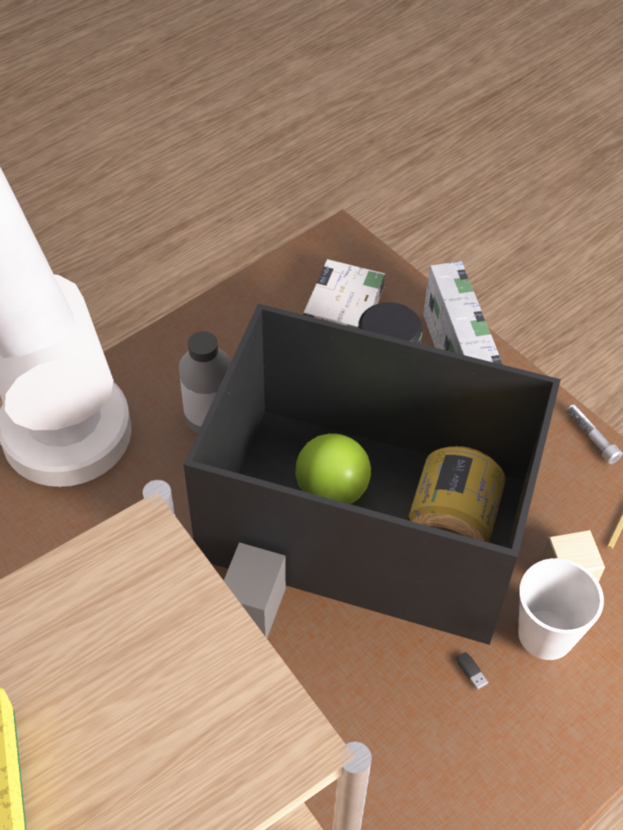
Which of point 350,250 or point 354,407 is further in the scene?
point 350,250

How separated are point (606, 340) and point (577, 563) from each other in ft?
4.822

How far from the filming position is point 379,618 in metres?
1.131

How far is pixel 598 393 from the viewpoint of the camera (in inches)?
93.85

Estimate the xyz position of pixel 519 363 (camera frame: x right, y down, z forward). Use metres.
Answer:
(0.236, -0.058, 1.322)

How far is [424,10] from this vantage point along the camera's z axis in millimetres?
3150

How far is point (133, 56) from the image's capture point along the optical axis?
3016 mm

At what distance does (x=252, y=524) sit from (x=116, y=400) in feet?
0.830

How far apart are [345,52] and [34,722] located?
2.646 meters

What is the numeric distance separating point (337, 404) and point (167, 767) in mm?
628

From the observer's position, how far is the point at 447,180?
2755mm

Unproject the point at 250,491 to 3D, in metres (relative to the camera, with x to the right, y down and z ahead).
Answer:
(-0.054, 0.068, 1.031)

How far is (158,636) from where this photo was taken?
2.243ft

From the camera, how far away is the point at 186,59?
118.54 inches

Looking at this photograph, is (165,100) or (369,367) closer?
(369,367)

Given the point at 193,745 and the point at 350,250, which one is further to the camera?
the point at 350,250

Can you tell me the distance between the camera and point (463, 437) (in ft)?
3.935
